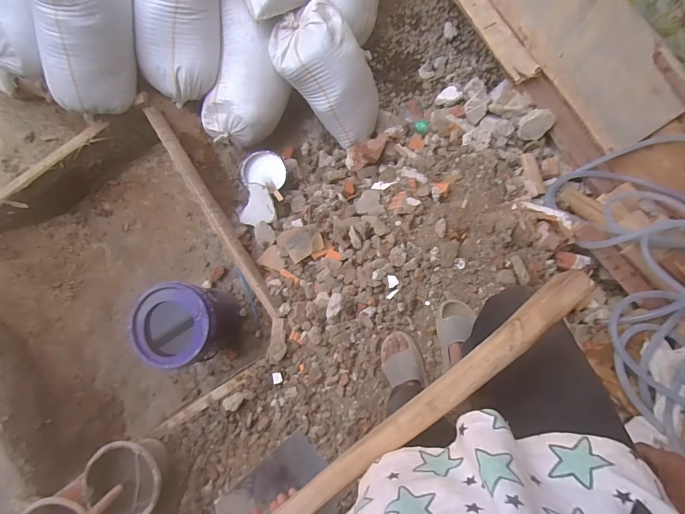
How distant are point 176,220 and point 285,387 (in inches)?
36.61

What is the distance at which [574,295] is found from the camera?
36.9 centimetres

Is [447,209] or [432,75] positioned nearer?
[447,209]

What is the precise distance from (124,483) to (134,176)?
1209 mm

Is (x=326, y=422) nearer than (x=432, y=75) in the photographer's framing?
Yes

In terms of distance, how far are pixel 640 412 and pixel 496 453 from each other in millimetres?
809

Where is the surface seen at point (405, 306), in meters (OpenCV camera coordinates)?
(0.190, 0.150, 1.113)

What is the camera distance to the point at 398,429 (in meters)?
0.46

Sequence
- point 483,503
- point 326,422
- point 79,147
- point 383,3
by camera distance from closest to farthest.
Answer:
point 483,503, point 326,422, point 79,147, point 383,3

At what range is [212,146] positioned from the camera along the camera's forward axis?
1622 millimetres

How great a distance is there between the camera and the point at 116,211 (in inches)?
66.00

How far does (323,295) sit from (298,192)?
0.51m

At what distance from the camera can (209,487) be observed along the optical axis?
1201 millimetres

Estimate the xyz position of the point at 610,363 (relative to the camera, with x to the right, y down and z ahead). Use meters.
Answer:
(0.721, 0.287, 0.999)

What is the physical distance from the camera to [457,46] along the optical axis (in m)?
1.58

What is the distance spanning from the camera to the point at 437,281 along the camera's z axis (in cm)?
112.1

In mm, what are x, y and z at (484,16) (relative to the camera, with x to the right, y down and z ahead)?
(542, -914, 1413)

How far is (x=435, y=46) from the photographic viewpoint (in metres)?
1.59

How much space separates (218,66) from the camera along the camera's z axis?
4.527 feet

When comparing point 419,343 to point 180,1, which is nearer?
point 419,343

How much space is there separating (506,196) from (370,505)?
3.759 feet

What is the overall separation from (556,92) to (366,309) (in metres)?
1.10

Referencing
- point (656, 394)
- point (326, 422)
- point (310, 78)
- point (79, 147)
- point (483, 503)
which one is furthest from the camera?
point (79, 147)
